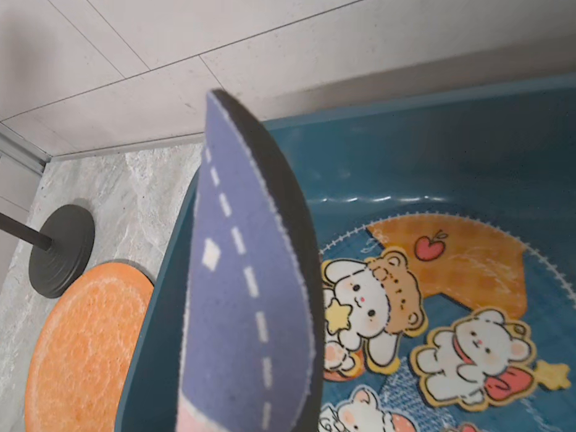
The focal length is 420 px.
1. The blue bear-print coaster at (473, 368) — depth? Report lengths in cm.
23.6 centimetres.
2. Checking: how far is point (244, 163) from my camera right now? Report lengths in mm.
74 millimetres.
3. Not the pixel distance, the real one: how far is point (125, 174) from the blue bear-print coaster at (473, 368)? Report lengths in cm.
40.0 centimetres.
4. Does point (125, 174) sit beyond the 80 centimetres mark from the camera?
No.
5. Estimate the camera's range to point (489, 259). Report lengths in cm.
25.9 centimetres.
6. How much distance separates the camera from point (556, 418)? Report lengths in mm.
216 millimetres.
